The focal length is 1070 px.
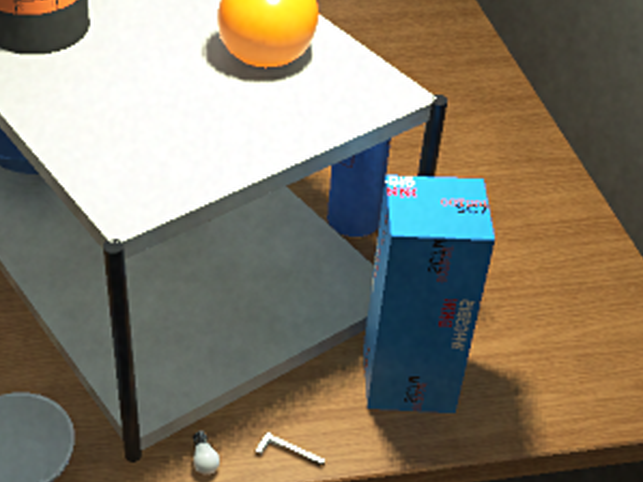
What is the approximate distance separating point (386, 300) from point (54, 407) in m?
0.284

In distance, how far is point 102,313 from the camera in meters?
0.965

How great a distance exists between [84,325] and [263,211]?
22.5 cm

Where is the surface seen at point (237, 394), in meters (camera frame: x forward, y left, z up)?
(0.925, 0.072, -0.132)

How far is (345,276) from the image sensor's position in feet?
3.344

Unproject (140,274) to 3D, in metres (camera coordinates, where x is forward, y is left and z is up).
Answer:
(1.003, 0.170, -0.032)

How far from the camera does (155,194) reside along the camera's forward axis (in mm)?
753

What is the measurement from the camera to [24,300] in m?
0.984

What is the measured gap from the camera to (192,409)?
2.936 ft

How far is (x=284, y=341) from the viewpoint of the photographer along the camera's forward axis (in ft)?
3.139

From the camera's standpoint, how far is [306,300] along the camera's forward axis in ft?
3.261

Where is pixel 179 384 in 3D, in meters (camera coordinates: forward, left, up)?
(0.913, 0.121, -0.123)

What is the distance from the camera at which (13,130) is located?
79.8cm

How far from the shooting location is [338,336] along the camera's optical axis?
974 millimetres
